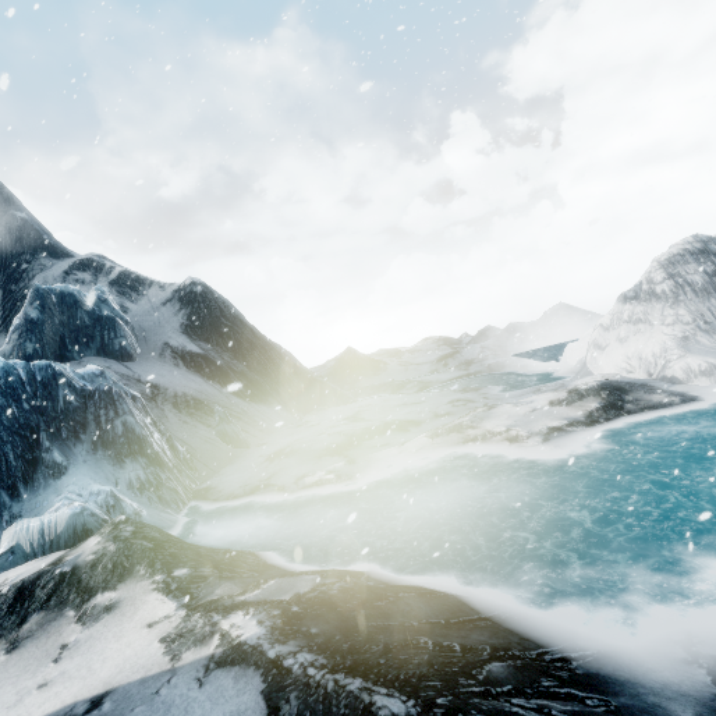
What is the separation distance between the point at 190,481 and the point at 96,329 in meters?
12.1

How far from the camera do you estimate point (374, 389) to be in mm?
34426

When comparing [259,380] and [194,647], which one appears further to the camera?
[259,380]

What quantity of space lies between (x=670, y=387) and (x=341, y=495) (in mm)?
11173

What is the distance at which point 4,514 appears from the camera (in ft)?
38.7

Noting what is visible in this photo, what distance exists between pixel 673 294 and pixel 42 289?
28.5 metres

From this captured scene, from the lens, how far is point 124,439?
14.8m

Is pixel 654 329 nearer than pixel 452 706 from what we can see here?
No

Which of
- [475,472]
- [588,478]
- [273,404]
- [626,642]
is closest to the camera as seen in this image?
[626,642]

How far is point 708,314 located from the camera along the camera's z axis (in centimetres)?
1741

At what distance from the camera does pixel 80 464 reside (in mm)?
13713

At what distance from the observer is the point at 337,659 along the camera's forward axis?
13.2 ft

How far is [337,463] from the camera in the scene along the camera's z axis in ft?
46.9

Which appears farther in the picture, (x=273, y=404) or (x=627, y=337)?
(x=273, y=404)

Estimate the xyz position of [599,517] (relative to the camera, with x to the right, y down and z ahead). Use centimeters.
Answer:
(432, 288, 786)

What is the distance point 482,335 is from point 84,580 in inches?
2954

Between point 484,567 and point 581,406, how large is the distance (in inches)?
338

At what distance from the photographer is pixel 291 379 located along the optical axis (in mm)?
28714

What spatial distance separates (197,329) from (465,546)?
23.2 m

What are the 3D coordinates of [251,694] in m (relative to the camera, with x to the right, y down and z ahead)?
(-0.97, 3.06, 3.91)

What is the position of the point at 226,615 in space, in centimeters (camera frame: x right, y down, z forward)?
(-157, 307, 517)

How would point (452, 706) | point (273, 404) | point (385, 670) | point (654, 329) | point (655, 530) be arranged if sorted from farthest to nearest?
point (273, 404), point (654, 329), point (655, 530), point (385, 670), point (452, 706)

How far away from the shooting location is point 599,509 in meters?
8.16
